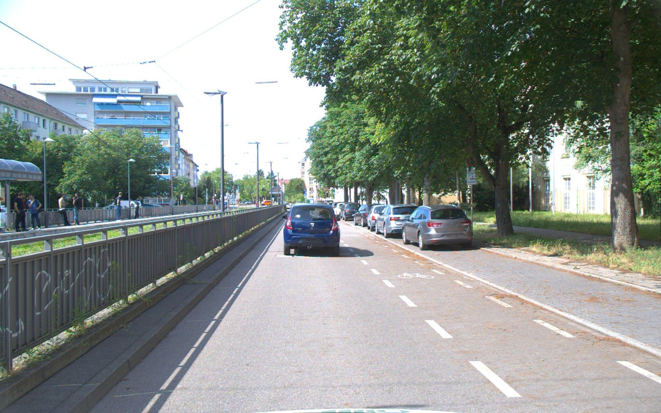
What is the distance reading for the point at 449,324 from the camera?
7.25m

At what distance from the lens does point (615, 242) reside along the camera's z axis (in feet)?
46.4

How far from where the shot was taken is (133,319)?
6608mm

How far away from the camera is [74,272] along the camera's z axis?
5.31 m

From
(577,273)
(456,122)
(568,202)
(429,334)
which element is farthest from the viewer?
(568,202)

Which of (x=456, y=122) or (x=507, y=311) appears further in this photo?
(x=456, y=122)

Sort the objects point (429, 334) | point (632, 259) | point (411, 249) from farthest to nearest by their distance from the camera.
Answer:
point (411, 249) → point (632, 259) → point (429, 334)

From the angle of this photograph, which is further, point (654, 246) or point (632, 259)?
point (654, 246)

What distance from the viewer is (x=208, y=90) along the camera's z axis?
55.7 ft

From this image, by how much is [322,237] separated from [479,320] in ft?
28.2

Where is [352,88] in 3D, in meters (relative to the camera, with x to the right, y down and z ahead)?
(0.61, -3.93, 20.05)

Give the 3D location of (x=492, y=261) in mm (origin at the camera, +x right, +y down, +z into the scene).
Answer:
(4106, 1464, 14536)

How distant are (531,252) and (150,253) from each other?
37.6ft

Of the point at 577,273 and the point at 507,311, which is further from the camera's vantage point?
the point at 577,273

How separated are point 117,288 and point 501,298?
599cm

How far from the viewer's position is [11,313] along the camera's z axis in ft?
13.5

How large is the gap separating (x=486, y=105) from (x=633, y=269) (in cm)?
1148

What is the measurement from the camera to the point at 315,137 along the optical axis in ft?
255

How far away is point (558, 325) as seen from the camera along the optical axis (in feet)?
23.6

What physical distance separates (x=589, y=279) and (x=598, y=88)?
5.43 metres

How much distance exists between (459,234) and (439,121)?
4.65 metres

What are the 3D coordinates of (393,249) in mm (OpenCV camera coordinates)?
(2006, 1527, 19398)

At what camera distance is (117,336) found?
19.1 feet
